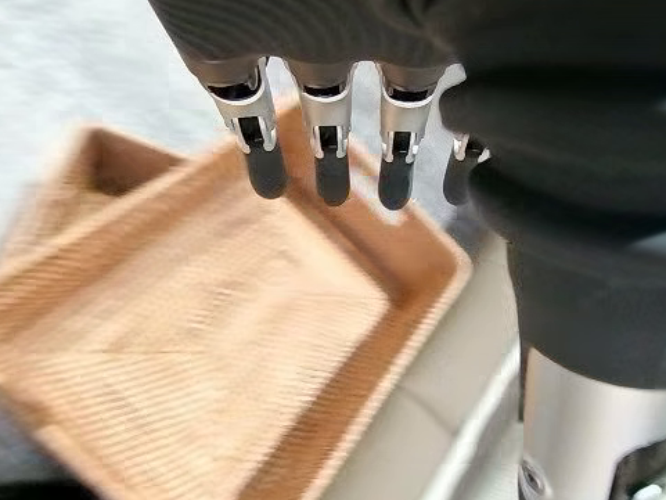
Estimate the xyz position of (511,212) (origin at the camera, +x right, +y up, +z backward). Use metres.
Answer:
(0.026, 0.005, -0.062)

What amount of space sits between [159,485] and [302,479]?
122mm

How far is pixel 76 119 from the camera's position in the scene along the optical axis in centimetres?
58.7

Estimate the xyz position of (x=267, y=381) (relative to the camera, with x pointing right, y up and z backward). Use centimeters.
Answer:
(-6.5, -13.2, -42.7)

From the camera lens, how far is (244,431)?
0.399m

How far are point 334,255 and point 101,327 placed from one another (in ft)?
0.830

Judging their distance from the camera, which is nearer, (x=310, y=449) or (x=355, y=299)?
(x=310, y=449)

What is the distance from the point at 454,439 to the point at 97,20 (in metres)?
0.713

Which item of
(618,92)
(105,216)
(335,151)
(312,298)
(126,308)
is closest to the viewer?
(618,92)

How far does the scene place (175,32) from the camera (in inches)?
3.59

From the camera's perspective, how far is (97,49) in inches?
25.05

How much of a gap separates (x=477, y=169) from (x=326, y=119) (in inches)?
3.65

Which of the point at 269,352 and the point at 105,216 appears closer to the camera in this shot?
the point at 105,216

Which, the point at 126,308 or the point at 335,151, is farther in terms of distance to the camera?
the point at 126,308

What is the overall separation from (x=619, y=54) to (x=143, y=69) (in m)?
0.717

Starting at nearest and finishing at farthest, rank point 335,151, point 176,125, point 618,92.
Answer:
point 618,92 < point 335,151 < point 176,125

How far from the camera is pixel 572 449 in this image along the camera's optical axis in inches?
2.76

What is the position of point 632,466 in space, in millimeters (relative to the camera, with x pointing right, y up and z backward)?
(50, -36, -67)

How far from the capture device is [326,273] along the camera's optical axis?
1.665ft

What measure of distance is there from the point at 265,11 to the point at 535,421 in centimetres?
8.6

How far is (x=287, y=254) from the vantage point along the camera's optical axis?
494mm

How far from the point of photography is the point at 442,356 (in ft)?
1.396

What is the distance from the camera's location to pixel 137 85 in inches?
25.36
